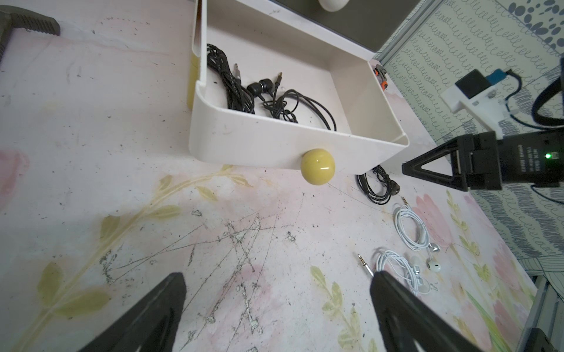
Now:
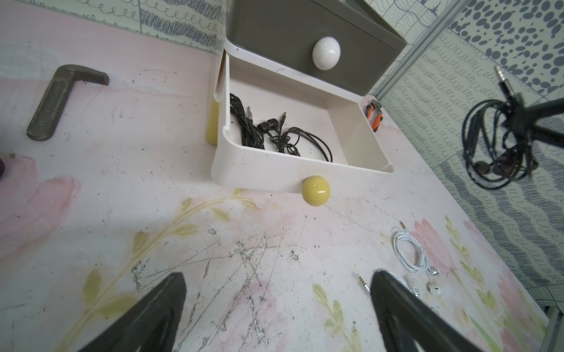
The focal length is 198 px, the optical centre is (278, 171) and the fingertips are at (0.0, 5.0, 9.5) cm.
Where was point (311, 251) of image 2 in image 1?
[309, 231]
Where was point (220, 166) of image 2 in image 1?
[199, 136]
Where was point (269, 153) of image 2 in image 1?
[260, 119]
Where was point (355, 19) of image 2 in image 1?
out of view
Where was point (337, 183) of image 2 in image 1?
[342, 157]
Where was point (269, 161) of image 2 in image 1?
[261, 129]
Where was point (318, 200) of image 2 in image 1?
[321, 179]
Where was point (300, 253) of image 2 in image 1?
[298, 234]
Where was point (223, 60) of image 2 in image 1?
[199, 1]
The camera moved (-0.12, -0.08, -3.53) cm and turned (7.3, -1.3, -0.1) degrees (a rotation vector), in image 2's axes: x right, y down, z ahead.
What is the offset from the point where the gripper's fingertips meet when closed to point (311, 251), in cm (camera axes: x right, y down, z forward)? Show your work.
Match in image 1: (309, 231)
Lens distortion: small
Without the rotation = (309, 231) rotated by (-7.3, 1.3, 0.1) degrees = (315, 260)
Disparity in y = 260 - 251 = 9 px, too small to triangulate
Depth by eye: about 28.0 cm
Right of the camera: about 4.7 cm
Down from the camera: about 10.6 cm
Offset = (right, down, depth) - fingertips = (4.7, 10.6, 28.0) - (0.0, 5.0, 9.5) = (4.7, 5.6, 18.5) cm
Between the fingers? no
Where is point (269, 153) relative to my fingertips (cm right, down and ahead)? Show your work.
Match in image 1: (260, 119)
Lens distortion: small
Without the rotation = (260, 119) rotated by (-7.3, 1.3, 0.1) degrees = (265, 145)
Disparity in y = 145 - 153 = -8 px, too small to triangulate
Depth by eye: about 16.1 cm
Right of the camera = (x - centre x) * depth / focal length = (269 - 278) * 16.1 / 198 = -0.7 cm
Down from the camera = (y - centre y) * depth / focal length = (153 - 171) * 16.1 / 198 = -1.5 cm
Offset = (right, down, depth) - fingertips = (-0.7, -1.5, 16.1) - (0.0, 5.0, 9.5) = (-0.7, -6.5, 6.6) cm
Between the fingers? no
